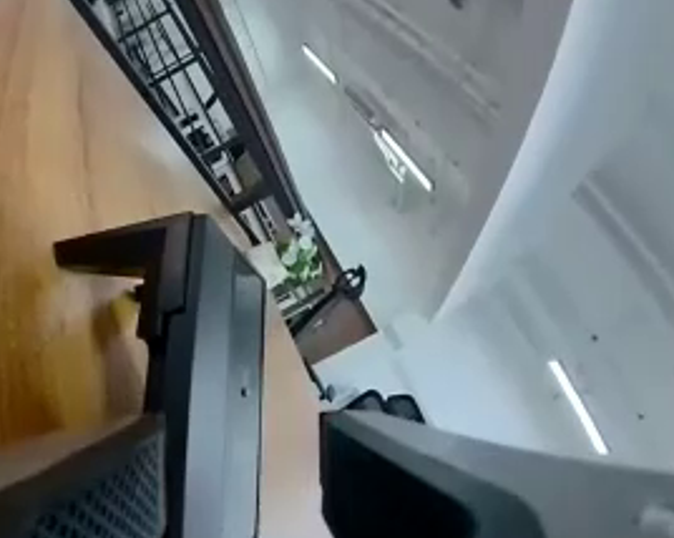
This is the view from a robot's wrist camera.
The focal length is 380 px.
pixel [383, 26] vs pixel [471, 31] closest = pixel [471, 31]
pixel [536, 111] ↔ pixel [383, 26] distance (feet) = 11.1
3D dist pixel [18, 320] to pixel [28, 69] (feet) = 0.8
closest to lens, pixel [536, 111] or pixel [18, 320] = pixel [18, 320]
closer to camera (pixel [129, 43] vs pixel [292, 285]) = pixel [292, 285]
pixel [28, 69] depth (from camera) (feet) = 0.8
